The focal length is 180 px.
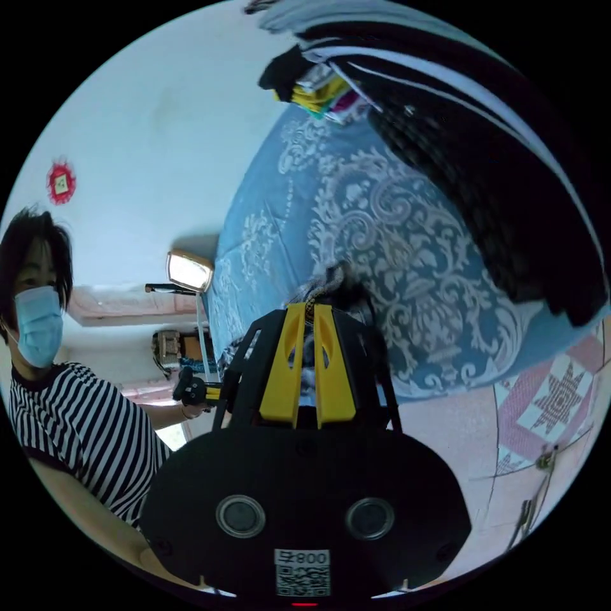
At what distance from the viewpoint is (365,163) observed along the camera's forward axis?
0.753 ft

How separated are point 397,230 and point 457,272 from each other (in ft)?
0.315

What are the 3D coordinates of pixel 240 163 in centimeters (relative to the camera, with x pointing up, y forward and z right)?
(66.9, 61.9, -28.6)

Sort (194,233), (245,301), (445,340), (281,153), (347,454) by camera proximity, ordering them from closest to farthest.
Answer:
(347,454)
(445,340)
(281,153)
(245,301)
(194,233)

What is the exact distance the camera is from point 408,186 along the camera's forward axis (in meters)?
0.184

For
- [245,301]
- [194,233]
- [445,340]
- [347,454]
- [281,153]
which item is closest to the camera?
[347,454]

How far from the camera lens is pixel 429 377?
0.179m

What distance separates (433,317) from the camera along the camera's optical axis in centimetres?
17.8

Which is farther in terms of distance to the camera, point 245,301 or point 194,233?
point 194,233

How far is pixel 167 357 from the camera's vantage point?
7.081 ft

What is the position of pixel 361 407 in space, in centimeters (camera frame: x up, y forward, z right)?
(-3.6, 6.0, 2.2)

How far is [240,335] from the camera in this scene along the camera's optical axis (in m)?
0.738

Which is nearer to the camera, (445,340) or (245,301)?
(445,340)

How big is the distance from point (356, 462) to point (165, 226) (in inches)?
48.81

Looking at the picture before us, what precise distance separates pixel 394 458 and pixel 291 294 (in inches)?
15.25

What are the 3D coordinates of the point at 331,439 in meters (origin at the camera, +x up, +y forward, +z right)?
(-0.039, 0.046, 0.009)

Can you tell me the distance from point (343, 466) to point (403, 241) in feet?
0.798

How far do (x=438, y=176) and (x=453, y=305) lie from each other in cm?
14.2

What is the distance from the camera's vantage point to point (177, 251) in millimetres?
987

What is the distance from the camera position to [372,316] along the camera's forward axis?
0.242m

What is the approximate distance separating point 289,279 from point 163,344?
277.8 cm

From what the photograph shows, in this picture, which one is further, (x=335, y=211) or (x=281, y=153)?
(x=281, y=153)

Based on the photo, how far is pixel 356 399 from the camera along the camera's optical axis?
63 millimetres
